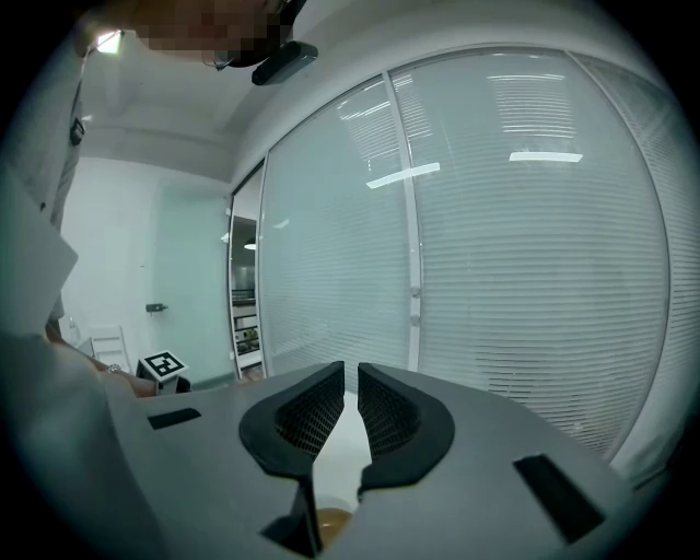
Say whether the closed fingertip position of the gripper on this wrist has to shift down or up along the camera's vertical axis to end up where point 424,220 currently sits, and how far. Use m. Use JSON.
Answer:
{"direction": "up", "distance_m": 0.252}

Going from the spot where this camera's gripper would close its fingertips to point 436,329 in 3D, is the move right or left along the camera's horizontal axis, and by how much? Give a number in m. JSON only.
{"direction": "right", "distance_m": 0.296}

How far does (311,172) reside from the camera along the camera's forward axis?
33.10 inches

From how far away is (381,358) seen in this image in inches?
24.45

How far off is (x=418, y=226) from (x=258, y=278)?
1108 millimetres

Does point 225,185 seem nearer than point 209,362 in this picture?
No

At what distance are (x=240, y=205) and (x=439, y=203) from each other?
2.313 meters

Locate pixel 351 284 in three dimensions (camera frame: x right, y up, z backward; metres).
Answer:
(0.004, -0.031, -0.699)

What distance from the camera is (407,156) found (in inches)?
21.57

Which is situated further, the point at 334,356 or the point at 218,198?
the point at 218,198

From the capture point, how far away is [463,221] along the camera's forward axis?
458 millimetres

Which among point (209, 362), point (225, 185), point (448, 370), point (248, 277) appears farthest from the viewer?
point (248, 277)

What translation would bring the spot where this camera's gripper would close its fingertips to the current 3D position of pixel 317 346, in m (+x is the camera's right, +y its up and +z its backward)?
(-0.164, -0.303, -0.706)

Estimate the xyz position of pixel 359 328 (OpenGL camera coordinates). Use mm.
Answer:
(36, -216, -679)

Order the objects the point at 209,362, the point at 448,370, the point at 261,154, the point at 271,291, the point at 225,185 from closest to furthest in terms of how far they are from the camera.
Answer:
the point at 448,370, the point at 271,291, the point at 261,154, the point at 209,362, the point at 225,185

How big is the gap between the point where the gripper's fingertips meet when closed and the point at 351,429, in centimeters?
51.1

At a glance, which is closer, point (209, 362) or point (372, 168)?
point (372, 168)

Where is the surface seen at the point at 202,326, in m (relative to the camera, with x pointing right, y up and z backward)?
(-1.603, -0.531, -1.401)

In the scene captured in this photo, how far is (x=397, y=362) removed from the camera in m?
0.583

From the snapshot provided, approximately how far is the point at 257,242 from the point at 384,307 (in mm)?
1057

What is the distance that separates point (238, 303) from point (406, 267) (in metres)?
2.592

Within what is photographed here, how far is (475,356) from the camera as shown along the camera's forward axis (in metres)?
0.427

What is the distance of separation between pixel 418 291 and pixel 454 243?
197 millimetres

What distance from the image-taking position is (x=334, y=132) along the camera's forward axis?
2.468ft

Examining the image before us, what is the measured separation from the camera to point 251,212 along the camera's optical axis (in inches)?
80.03

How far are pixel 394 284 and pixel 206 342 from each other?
205.1 centimetres

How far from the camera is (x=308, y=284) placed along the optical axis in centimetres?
84.0
